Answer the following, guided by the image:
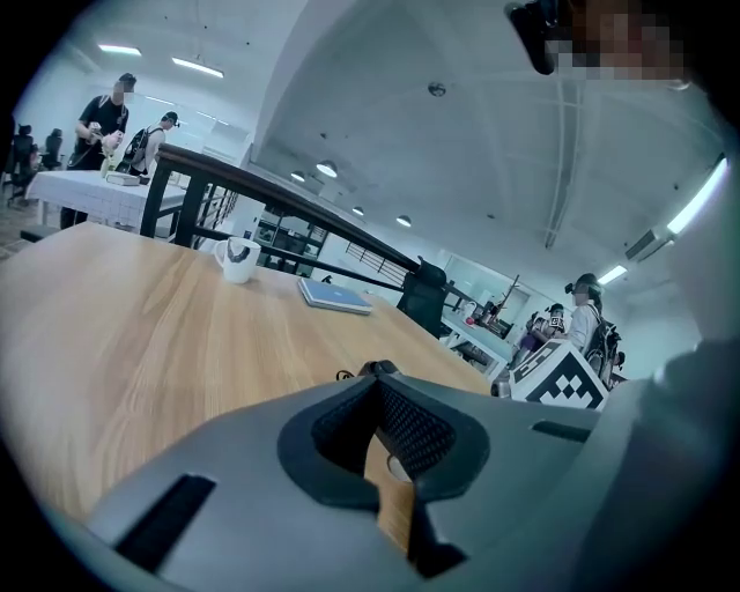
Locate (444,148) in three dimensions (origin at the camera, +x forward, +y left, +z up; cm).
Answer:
(266.5, -141.2, 276.9)

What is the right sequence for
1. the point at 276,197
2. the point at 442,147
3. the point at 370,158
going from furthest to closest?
1. the point at 370,158
2. the point at 442,147
3. the point at 276,197

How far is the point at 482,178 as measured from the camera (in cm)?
293.6

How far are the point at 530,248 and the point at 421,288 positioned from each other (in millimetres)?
4922

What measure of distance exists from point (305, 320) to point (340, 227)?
0.543 meters

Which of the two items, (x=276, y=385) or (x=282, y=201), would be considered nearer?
(x=276, y=385)

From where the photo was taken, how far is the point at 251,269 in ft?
1.199

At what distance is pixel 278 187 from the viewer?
0.538 m

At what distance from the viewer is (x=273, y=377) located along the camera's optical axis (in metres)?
0.198

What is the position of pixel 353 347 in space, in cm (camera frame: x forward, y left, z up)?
(35.9, 3.8, -11.9)

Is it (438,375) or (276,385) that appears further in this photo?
(438,375)

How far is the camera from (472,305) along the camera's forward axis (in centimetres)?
161.4

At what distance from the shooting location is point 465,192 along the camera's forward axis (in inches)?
142.76

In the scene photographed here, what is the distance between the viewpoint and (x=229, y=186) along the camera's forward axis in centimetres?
43.6

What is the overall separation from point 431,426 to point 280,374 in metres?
0.219

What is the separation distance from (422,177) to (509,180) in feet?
6.658

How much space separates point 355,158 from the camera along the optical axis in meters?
3.975

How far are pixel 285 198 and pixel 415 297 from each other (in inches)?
38.17

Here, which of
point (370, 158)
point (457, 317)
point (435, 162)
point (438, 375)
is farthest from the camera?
point (370, 158)

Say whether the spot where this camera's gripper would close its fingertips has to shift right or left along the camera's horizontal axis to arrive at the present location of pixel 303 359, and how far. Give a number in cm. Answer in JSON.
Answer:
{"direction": "left", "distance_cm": 11.6}

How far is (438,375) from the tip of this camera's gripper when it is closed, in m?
0.376

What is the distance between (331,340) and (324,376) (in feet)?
0.336

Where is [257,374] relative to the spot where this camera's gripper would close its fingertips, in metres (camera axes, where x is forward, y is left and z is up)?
(0.078, 0.154, -0.052)

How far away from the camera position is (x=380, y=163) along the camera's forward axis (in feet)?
12.744

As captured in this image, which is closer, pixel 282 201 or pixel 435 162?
pixel 282 201

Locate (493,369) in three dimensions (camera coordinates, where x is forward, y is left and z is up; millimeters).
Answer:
(1103, -922, -591)

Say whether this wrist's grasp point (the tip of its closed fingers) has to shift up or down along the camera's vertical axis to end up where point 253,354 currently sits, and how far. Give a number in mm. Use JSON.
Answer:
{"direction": "down", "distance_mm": 35}
